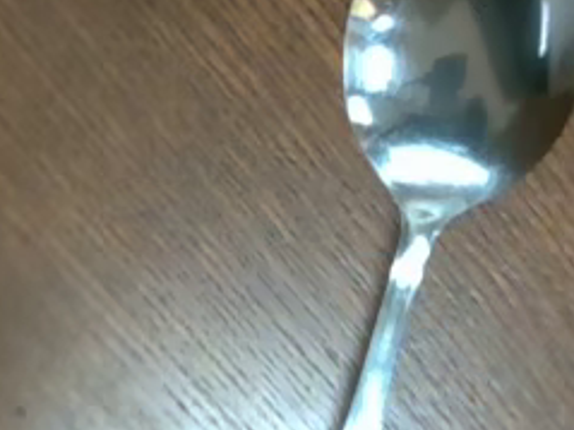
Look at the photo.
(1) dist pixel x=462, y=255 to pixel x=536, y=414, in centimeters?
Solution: 4.0
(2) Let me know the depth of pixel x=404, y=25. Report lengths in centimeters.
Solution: 14.3
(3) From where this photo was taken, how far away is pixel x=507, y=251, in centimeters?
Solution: 15.7
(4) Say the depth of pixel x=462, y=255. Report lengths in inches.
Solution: 6.2
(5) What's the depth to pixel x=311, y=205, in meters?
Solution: 0.157
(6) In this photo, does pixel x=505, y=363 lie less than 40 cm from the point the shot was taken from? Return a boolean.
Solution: true
